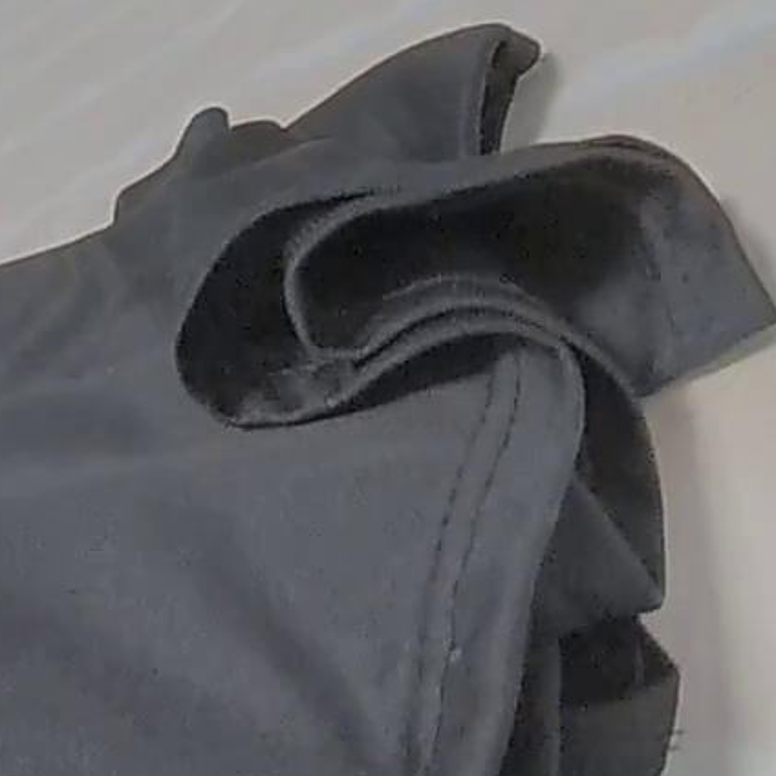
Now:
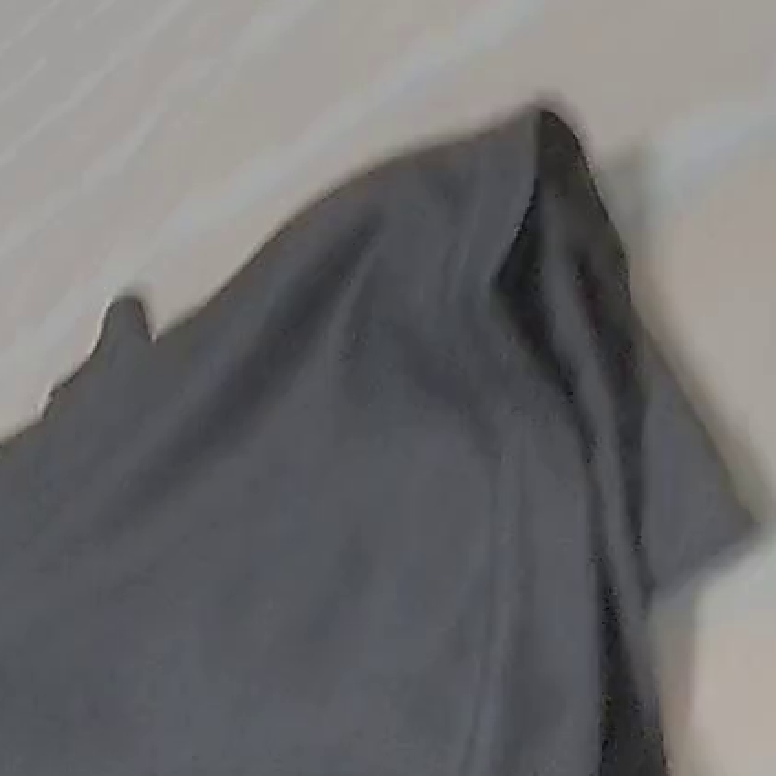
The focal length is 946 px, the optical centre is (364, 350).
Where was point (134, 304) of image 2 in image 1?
[217, 115]
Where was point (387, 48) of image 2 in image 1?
out of view
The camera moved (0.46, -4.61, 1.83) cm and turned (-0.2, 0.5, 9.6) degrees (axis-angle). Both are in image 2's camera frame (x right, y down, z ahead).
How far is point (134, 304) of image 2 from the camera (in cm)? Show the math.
Same point in image 1: (217, 115)
Lens distortion: small
With the camera's turn undone = (217, 115) rotated by (0.2, -0.5, -9.6) degrees = (171, 140)
Parallax in y = 140 − 304 = -164 px
Pixels from centre = 140 − 350 = -210 px
Depth = (focal length × move down − pixels from centre × move ahead) / parallax = (946 × (-4.61) − (-210) × 1.83) / (-164) = (-4361.06 − (-384.3)) / (-164) = -3976.76 / (-164) = 24.2 cm
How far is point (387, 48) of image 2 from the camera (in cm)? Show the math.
Same point in image 1: out of view, so can't triangulate
Depth ≈ 26.0 cm
